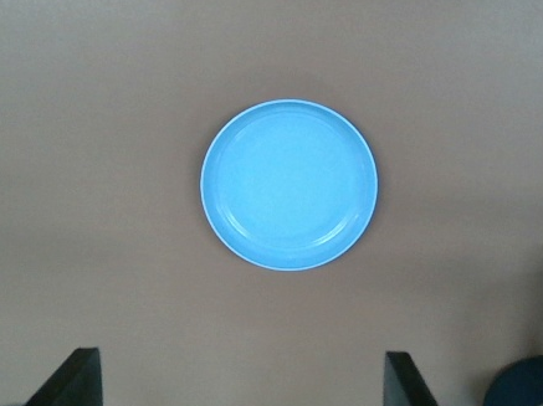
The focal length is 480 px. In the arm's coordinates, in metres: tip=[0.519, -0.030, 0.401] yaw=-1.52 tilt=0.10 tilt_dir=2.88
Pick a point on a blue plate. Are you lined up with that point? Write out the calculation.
Blue plate: at (288, 173)
Spot straight below the gripper: (276, 166)
Gap right in the image ≈ 0.015 m
Gap up in the image ≈ -0.009 m
Image right, in the arm's axes = (cos(yaw), sin(yaw)) = (cos(-1.52), sin(-1.52)) = (0.051, -0.999)
Image up, in the arm's axes = (-sin(yaw), cos(yaw)) = (0.999, 0.051)
Move = gap right × image right + gap up × image up = 0.015 × (0.051, -0.999) + (-0.009) × (0.999, 0.051) = (-0.008, -0.015) m
New position = tip + move = (0.519, -0.030) + (-0.008, -0.015) = (0.511, -0.045) m
Distance to move = √((-0.008)² + (-0.015)²) = 0.017 m
Lined up (within 0.02 m)? 0.017 < 0.02, so yes
